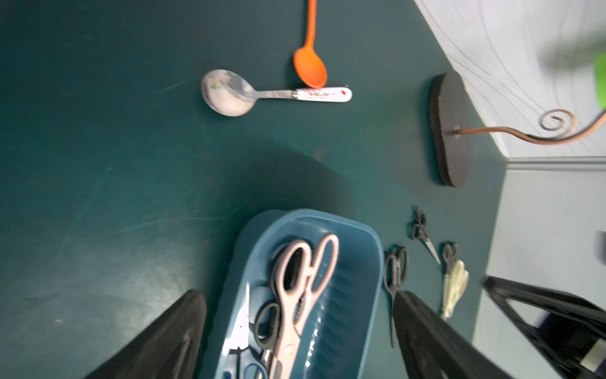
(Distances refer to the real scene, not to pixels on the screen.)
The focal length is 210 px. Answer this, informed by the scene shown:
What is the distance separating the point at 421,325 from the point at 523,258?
0.797 metres

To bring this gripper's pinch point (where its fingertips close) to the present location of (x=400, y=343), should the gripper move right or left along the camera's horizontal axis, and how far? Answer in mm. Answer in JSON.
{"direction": "right", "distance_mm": 45}

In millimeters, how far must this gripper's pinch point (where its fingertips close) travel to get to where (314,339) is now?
215

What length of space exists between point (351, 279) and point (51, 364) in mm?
256

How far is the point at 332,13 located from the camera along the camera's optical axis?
0.834 feet

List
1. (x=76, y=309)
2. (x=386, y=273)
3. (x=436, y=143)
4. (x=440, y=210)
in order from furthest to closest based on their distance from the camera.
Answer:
(x=440, y=210), (x=436, y=143), (x=386, y=273), (x=76, y=309)

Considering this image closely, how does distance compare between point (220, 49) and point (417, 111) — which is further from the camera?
point (417, 111)

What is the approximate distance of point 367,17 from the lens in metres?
0.288

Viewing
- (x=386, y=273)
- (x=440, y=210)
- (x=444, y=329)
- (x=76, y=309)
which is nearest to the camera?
(x=444, y=329)

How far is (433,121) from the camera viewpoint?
388mm

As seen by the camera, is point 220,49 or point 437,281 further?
point 437,281

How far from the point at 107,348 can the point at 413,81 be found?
480 millimetres

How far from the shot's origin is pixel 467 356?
2.42 inches

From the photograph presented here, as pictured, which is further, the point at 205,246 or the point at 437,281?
the point at 437,281

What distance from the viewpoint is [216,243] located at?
198mm

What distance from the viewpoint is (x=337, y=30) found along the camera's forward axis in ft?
0.854

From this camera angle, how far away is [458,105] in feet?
1.351

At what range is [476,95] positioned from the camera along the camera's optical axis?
0.504 meters

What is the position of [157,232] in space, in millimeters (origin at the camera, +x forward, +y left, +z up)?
(171, 115, -37)

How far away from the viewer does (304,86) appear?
9.41 inches

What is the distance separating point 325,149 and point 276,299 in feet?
0.548

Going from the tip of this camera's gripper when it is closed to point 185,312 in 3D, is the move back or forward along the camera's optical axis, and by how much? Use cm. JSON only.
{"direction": "back", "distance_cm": 1.8}

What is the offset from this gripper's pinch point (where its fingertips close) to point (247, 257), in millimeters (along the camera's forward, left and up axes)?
(55, 37, 2)

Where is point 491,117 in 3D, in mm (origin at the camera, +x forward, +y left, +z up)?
(555, -501, 164)

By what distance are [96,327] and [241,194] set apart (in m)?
0.138

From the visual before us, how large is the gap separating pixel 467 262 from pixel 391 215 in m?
0.371

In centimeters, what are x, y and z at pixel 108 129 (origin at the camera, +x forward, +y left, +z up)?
(15.1, 13.7, 3.6)
